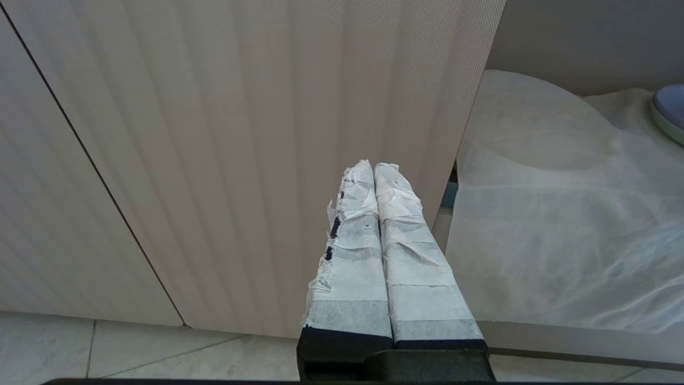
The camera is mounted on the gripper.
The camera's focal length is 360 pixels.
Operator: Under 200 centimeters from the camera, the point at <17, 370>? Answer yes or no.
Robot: yes
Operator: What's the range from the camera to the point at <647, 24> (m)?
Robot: Roughly 0.584 meters.
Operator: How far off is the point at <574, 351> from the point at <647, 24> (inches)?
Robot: Close to 23.6 inches.
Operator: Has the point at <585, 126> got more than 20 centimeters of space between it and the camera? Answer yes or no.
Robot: yes
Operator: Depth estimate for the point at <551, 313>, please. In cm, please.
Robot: It's about 57.2 centimeters away.
